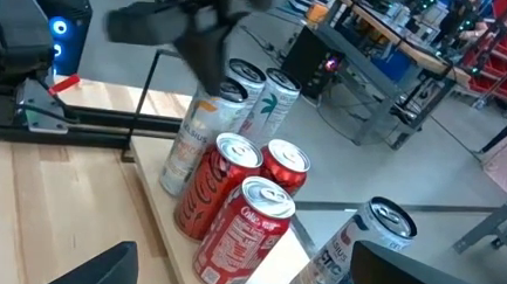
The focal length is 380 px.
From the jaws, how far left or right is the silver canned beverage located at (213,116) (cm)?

Left by 1.6 cm.

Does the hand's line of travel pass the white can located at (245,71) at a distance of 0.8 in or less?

No.

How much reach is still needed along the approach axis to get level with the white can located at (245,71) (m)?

Approx. 0.405 m.

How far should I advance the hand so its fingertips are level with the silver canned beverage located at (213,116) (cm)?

Approx. 33.0 cm.

